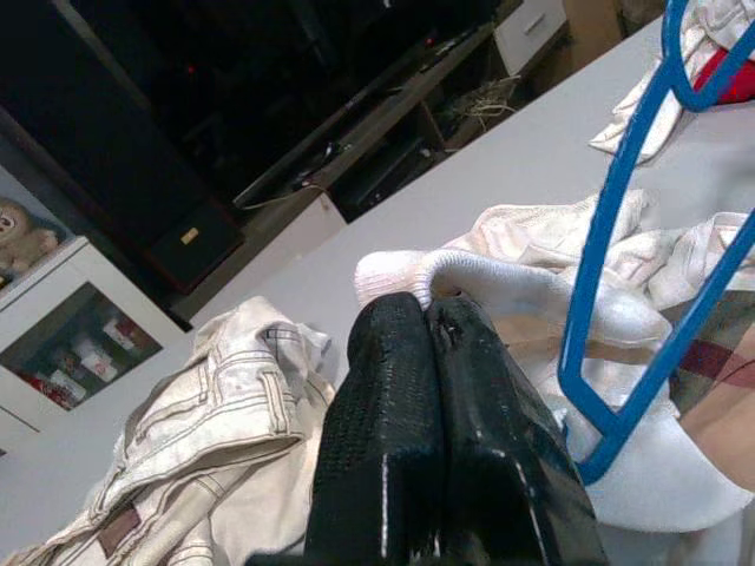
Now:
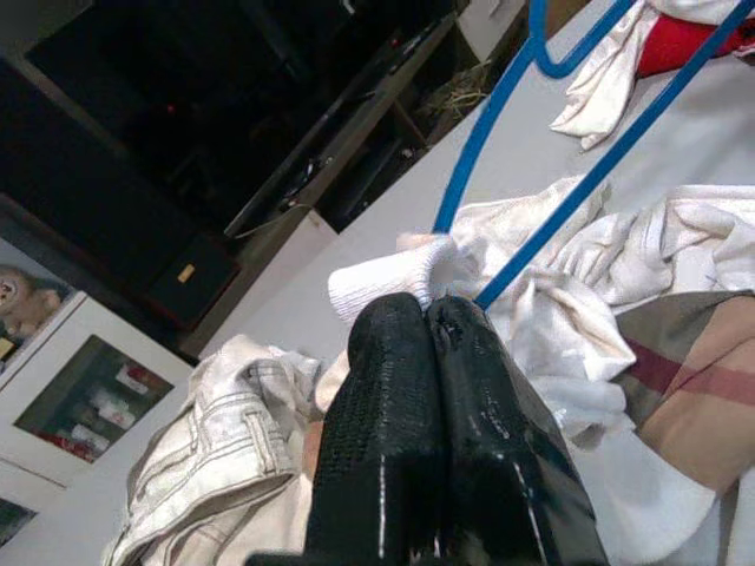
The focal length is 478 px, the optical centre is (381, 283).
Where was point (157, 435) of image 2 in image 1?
[163, 382]
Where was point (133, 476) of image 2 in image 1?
[134, 420]
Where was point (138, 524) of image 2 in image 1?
[136, 466]
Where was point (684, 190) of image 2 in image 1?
[731, 217]
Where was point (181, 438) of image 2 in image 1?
[189, 387]
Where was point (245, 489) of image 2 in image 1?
[252, 446]
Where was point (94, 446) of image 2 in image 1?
[71, 394]
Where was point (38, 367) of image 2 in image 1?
[28, 305]
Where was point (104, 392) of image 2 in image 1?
[89, 341]
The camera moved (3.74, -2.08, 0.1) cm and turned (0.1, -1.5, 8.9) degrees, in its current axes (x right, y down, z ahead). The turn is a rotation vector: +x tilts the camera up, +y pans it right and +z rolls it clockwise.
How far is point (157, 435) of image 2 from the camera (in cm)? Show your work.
Match in image 1: (163, 382)
Lens distortion: small
Corrected for the turn = (163, 382) rotated by (-0.1, 1.5, -8.9) degrees = (196, 413)
Parallax in x = 196 - 157 = 39 px
Pixels from centre = 196 - 381 = -185 px
Depth = (focal length · move right - pixels from centre · move ahead) / parallax = (478 · 3.74 - (-185) · 0.1) / 39 = (1787.72 - (-18.5)) / 39 = 1806.22 / 39 = 46.3 cm
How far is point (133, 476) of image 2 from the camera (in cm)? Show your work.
Match in image 1: (134, 420)
Lens distortion: small
Corrected for the turn = (134, 420) rotated by (-0.1, 1.5, -8.9) degrees = (173, 454)
Parallax in x = 173 - 133 = 40 px
Pixels from centre = 173 - 381 = -208 px
Depth = (focal length · move right - pixels from centre · move ahead) / parallax = (478 · 3.74 - (-208) · 0.1) / 40 = (1787.72 - (-20.8)) / 40 = 1808.52 / 40 = 45.2 cm
